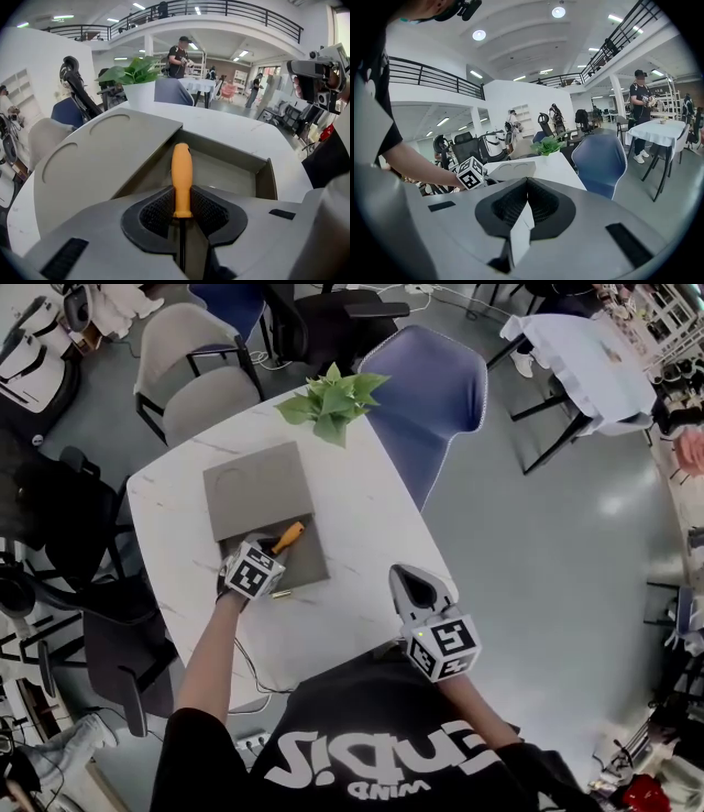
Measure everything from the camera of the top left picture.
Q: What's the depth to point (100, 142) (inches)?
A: Maybe 4.7 inches.
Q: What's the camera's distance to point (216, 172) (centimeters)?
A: Close to 12.7 centimeters.
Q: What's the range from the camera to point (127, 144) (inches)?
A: Roughly 4.5 inches.
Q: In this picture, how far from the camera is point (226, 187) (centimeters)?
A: That's 10.9 centimeters.
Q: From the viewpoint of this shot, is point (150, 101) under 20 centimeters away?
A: no
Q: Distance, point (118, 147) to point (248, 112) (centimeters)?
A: Roughly 387.7 centimeters in a straight line.
